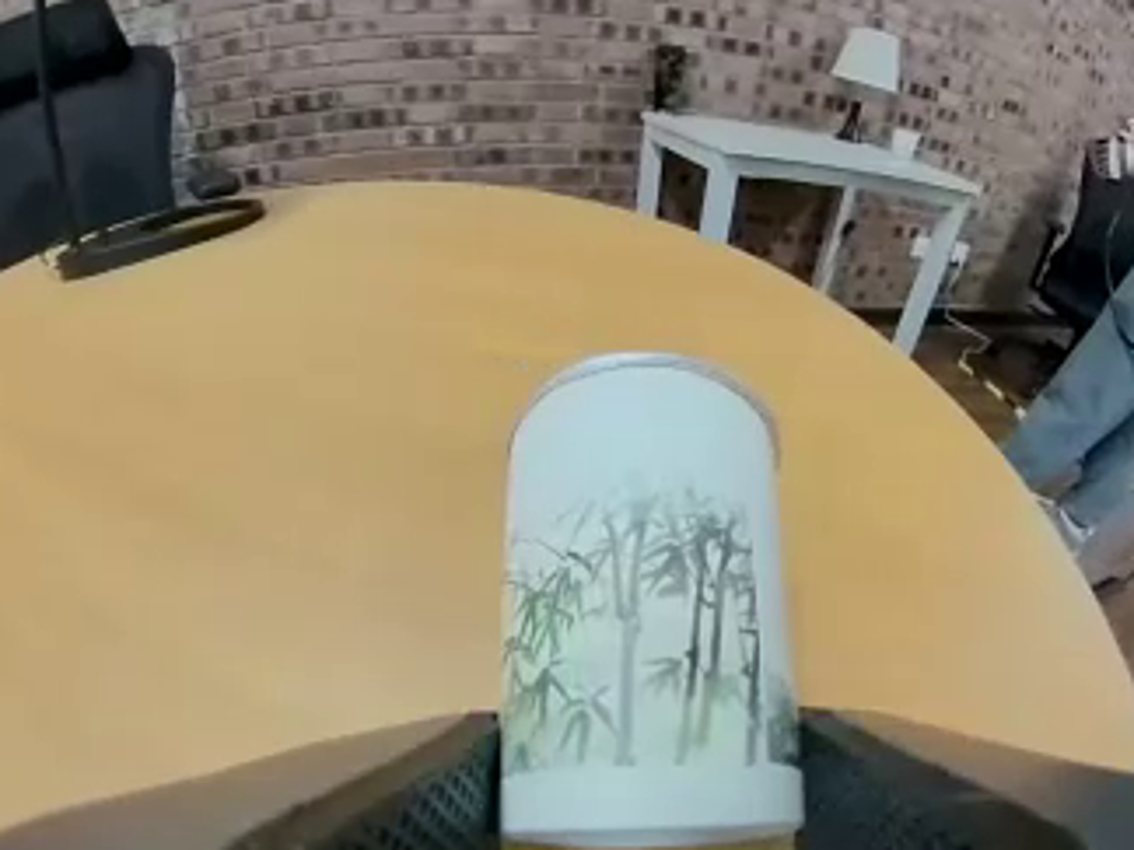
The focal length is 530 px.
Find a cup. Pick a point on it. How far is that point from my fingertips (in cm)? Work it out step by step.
Where the fingertips would meet: pixel (682, 710), depth ~ 11.0 cm
Cup: pixel (642, 606), depth ~ 8.0 cm
Ahead = object depth - fingertip depth = 8.0 - 11.0 = -3.0 cm
Right of the fingertips ~ -0.9 cm
Down from the fingertips ~ -3.2 cm
Straight-line distance = sqrt(ahead**2 + right**2 + down**2) = sqrt((-3.0)**2 + (-0.9)**2 + (-3.2)**2) = 4.5 cm
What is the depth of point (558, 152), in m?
1.386
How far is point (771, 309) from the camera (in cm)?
32.2
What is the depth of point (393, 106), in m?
1.154
